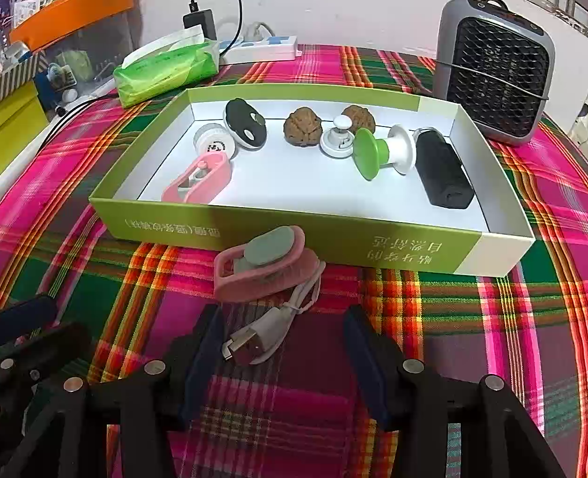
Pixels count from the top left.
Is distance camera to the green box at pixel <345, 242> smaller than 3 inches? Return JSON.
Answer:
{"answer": false}
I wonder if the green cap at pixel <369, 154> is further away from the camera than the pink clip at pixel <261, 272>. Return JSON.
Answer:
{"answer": true}
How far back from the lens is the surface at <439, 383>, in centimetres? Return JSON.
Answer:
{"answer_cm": 6.7}
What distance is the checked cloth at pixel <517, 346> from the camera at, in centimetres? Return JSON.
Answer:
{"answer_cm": 10.9}
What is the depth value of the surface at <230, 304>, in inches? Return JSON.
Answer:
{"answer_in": 5.2}
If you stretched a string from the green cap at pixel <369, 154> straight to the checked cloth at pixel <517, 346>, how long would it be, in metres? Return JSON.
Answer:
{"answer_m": 0.141}
